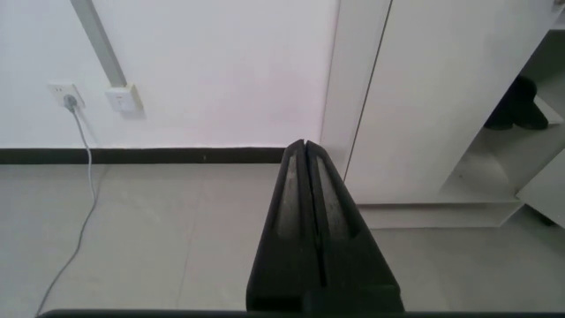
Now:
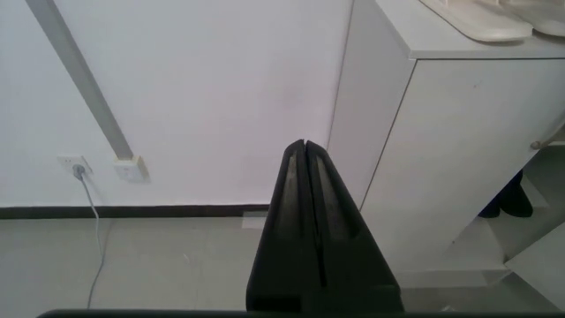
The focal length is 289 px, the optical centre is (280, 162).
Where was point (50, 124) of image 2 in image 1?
[40, 42]
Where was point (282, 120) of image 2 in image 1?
[281, 39]
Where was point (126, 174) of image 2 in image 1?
[120, 104]
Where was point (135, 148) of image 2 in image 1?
[129, 74]
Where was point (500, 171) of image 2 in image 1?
[513, 41]
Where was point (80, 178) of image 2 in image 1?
[72, 111]
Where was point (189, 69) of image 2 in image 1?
out of view
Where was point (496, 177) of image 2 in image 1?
[509, 51]
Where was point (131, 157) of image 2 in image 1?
[124, 84]
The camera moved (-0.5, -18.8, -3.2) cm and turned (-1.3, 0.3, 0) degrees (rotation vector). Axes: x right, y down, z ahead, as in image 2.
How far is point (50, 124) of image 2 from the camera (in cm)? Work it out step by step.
Same point in image 1: (40, 42)
Lens distortion: small
Without the rotation = (40, 42) rotated by (1.3, -0.3, 0) degrees = (35, 34)
Disparity in y = 34 − 124 = -90 px
Pixels from centre = 34 − 162 = -128 px
Depth = (focal length × move down − pixels from centre × move ahead) ÷ disparity = (289 × (-18.8) − (-128) × (-3.2)) ÷ (-90) = (-5433.2 − 409.6) ÷ (-90) = -5842.8 ÷ (-90) = 64.9 cm
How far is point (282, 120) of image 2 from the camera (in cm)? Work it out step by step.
Same point in image 1: (281, 39)
Lens distortion: small
Without the rotation = (281, 39) rotated by (1.3, -0.3, 0) degrees = (279, 31)
Disparity in y = 31 − 120 = -89 px
Pixels from centre = 31 − 162 = -131 px
Depth = (focal length × move down − pixels from centre × move ahead) ÷ disparity = (289 × (-18.8) − (-131) × (-3.2)) ÷ (-89) = (-5433.2 − 419.2) ÷ (-89) = -5852.4 ÷ (-89) = 65.8 cm
